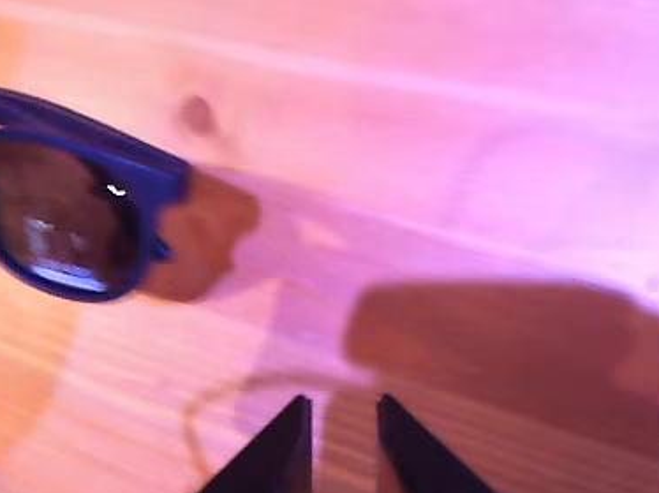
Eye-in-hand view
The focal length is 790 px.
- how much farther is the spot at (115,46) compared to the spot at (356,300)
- 5.0 cm
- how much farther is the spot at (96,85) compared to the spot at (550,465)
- 7.8 cm
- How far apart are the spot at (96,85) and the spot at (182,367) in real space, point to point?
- 11.3 cm
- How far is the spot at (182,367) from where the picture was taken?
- 26.9 cm
